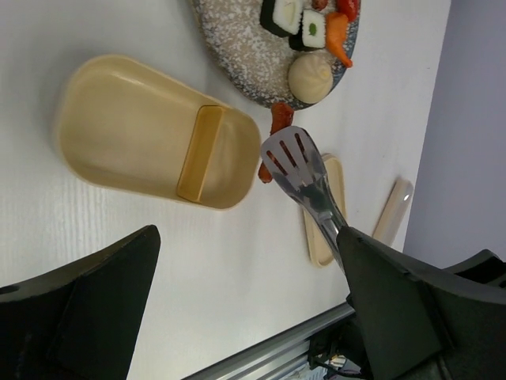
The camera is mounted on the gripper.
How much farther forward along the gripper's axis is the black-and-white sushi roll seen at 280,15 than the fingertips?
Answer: The fingertips would draw even with the black-and-white sushi roll seen at 280,15 after a forward move of 27 centimeters.
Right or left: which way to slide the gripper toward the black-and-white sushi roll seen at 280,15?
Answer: Measured against the claw, the black-and-white sushi roll seen at 280,15 lies right.
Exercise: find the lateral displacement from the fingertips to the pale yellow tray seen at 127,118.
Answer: The off-center distance of the pale yellow tray seen at 127,118 from the gripper centerline is 11 centimeters to the left.
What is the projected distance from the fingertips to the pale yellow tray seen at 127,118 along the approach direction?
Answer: Along the gripper's pointing direction, the pale yellow tray seen at 127,118 lies ahead of the fingertips by 15 centimeters.
